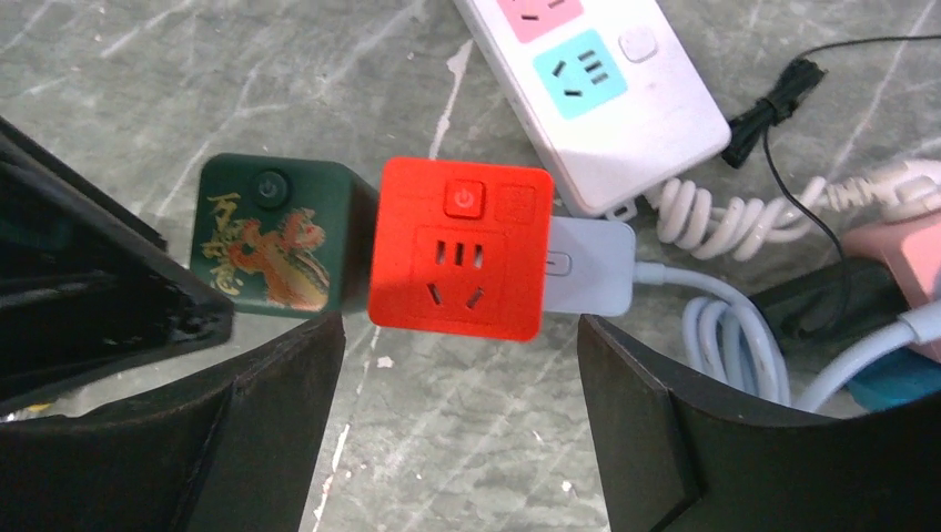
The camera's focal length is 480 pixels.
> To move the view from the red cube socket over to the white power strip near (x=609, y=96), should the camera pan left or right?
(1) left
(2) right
(2) right
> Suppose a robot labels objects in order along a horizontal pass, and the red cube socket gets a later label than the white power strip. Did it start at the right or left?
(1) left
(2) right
(2) right
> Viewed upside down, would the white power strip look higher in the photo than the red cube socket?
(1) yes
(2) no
(2) no
